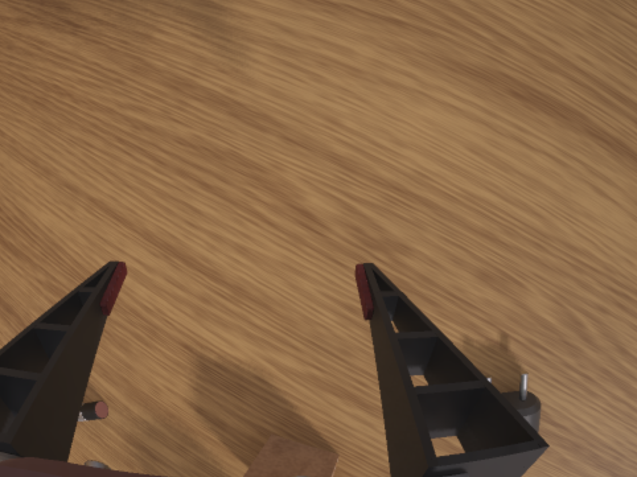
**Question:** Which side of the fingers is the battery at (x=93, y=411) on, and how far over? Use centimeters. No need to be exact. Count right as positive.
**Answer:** -12

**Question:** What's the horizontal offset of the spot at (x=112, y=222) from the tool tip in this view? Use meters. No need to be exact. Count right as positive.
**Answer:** -0.09

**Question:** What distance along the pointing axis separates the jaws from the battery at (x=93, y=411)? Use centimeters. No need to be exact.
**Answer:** 5

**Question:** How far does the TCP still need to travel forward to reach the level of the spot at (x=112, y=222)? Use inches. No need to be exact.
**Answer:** 4

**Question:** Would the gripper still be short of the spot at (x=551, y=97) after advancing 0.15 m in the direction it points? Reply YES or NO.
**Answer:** NO.

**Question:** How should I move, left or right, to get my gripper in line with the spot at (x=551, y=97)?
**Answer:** right

